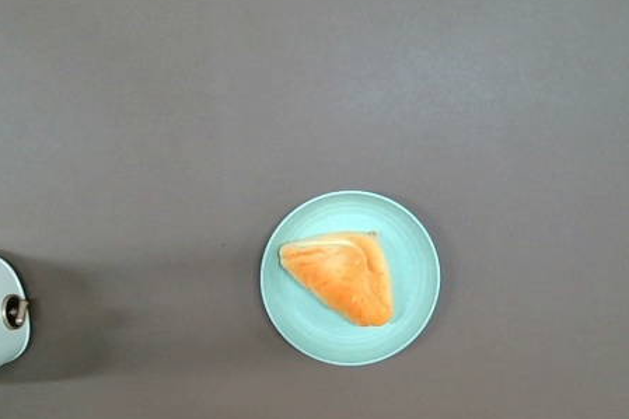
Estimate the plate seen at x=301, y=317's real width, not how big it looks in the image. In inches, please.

From the image, the width of the plate seen at x=301, y=317 is estimated at 7.9 inches.

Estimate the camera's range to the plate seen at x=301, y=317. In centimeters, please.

In this image, the depth of the plate seen at x=301, y=317 is roughly 62.3 centimeters.

